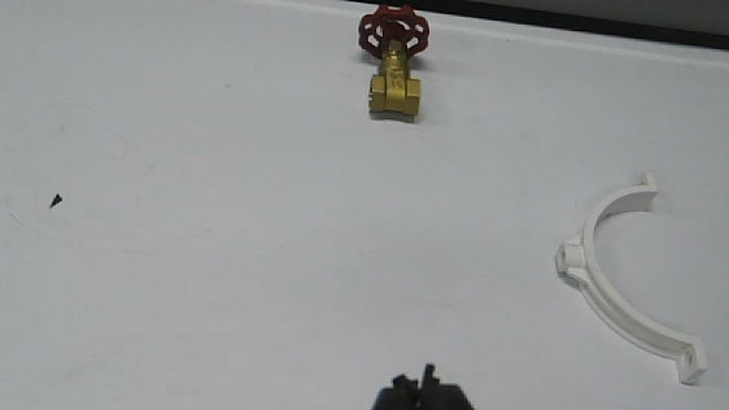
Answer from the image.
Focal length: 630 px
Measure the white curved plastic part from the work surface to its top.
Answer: Its top is 0.7 inches up.
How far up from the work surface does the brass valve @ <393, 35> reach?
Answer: I'd say 1.5 inches.
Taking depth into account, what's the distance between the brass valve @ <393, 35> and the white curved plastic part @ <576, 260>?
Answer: approx 8.4 inches
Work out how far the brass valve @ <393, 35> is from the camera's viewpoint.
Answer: 18.3 inches from the camera.
